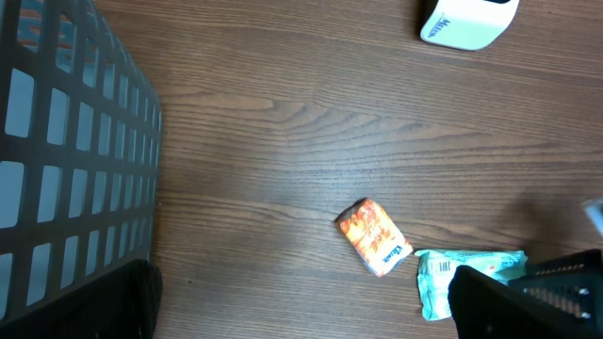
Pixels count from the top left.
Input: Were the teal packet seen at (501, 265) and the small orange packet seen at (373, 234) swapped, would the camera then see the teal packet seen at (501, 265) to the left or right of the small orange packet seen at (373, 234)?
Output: Left
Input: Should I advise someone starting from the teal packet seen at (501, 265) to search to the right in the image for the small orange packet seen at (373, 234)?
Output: No
